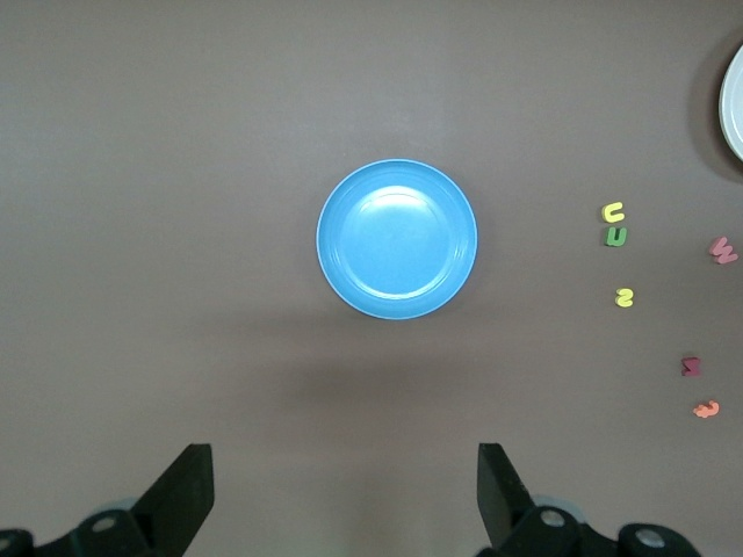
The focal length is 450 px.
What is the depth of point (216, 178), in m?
0.561
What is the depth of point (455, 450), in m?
0.623
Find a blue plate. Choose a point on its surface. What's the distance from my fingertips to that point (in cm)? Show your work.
Where the fingertips would meet: at (346, 453), depth ≈ 16.4 cm
Blue plate: at (396, 226), depth ≈ 56.9 cm
Ahead = object depth − fingertip depth = 56.9 − 16.4 = 40.5 cm
Right of the fingertips ≈ 3.7 cm
Down from the fingertips ≈ -13.4 cm
Total distance = √(ahead² + right² + down²) = √(40.5² + 3.7² + (-13.4)²) = 42.8 cm
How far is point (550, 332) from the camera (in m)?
0.599
